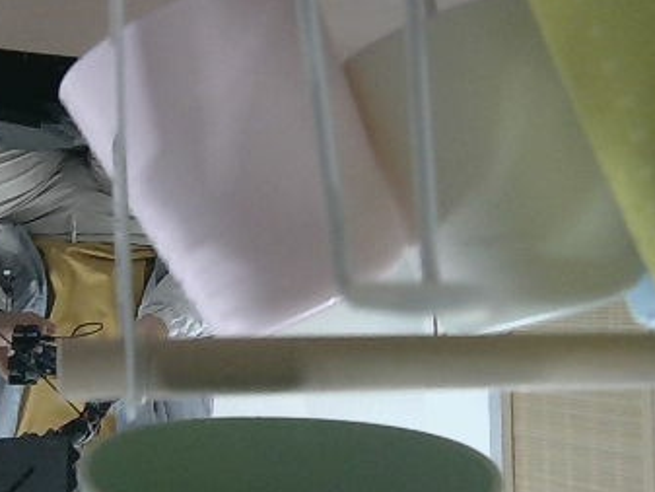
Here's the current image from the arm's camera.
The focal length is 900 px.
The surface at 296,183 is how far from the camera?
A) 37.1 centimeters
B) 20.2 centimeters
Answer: B
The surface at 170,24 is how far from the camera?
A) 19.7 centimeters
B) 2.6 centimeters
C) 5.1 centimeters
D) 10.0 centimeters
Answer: A
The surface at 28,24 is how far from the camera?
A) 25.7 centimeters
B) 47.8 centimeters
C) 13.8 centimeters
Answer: B
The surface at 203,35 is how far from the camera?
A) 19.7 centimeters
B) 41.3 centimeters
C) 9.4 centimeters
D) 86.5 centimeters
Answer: A
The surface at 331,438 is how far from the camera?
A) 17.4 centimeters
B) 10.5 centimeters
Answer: A
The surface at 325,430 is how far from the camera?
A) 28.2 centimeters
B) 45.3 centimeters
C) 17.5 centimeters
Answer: C
